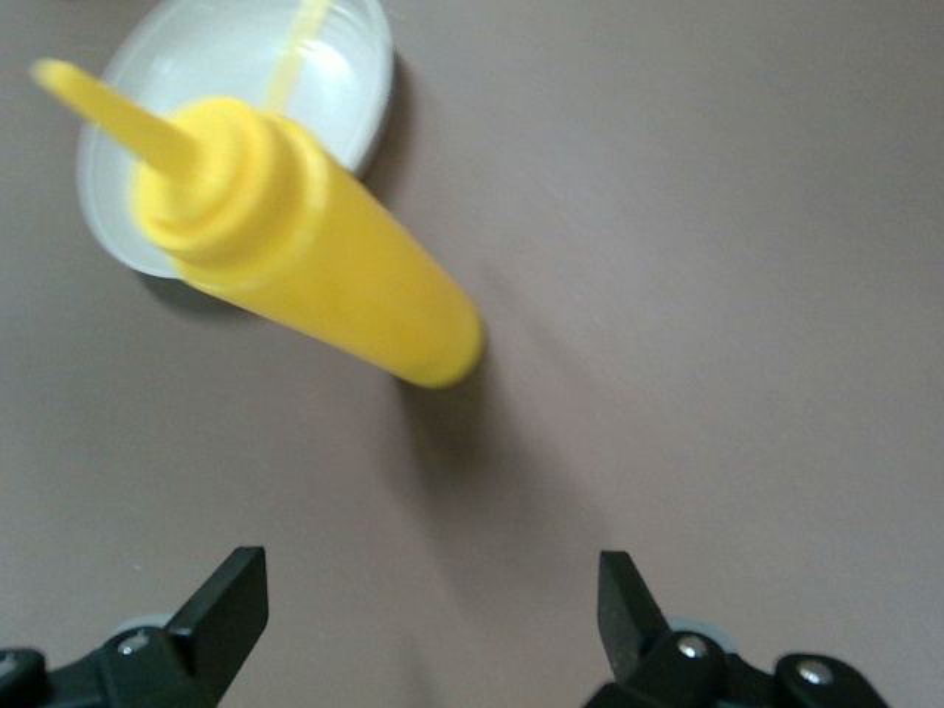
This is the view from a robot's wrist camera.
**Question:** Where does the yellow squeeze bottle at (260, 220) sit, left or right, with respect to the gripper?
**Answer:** The answer is left.

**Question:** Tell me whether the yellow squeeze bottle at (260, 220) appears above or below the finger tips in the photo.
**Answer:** In the photo, the yellow squeeze bottle at (260, 220) is above the finger tips.

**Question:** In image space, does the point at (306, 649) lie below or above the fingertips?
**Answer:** The point at (306, 649) appears below the fingertips in the image.

